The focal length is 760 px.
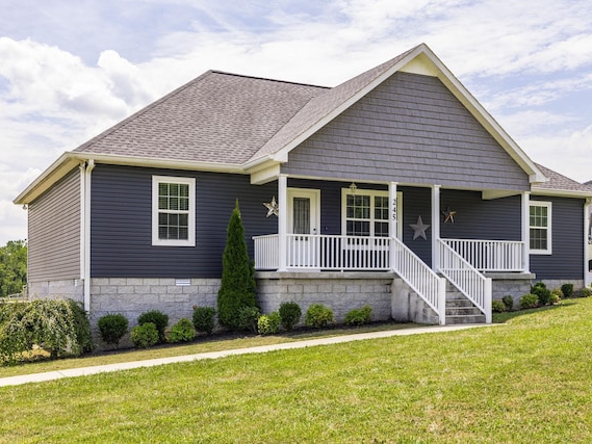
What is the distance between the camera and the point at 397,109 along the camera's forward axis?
18755 millimetres

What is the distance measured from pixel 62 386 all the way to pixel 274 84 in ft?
47.5

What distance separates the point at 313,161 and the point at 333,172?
547 millimetres

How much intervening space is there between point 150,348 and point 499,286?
365 inches

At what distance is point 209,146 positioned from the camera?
742 inches

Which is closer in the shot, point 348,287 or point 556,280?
point 348,287

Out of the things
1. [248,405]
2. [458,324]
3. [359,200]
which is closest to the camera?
[248,405]

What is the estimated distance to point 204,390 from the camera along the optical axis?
414 inches

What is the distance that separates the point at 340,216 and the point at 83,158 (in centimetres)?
691

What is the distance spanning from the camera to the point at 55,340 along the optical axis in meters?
15.4

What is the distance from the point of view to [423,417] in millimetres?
8753

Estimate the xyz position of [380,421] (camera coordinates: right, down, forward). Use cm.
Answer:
(97, 230, 870)

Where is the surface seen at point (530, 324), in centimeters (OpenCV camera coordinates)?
(450, 198, 1456)

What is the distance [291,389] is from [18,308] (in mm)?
7907

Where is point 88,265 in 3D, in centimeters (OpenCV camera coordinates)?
(-465, 98, 1699)

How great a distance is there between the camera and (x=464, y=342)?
12.6 metres

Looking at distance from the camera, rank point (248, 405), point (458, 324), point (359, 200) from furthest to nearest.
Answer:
point (359, 200) > point (458, 324) > point (248, 405)

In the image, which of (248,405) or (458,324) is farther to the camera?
(458,324)

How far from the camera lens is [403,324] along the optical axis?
672 inches

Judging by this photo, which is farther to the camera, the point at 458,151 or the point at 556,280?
the point at 556,280

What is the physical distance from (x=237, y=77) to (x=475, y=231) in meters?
8.67

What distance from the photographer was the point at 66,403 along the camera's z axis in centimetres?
1031

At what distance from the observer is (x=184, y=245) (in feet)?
59.4
